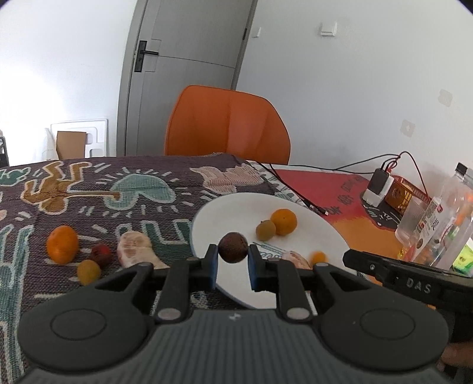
Which edge should a side-to-side scan start from, right or left, if the small orange fruit seen at (x=63, y=240) is meant to come ahead of the brown fruit seen at (x=266, y=228)?

left

First claim: the small orange fruit seen at (x=63, y=240) is nearer the camera than the brown fruit seen at (x=266, y=228). Second claim: the brown fruit seen at (x=266, y=228) is nearer the camera than the small orange fruit seen at (x=63, y=240). Which is true, the first claim or the second claim?

the first claim

Compared with the brown fruit seen at (x=266, y=228), does the small orange fruit seen at (x=63, y=240) need the focus ring turned more toward minimum focus?

yes

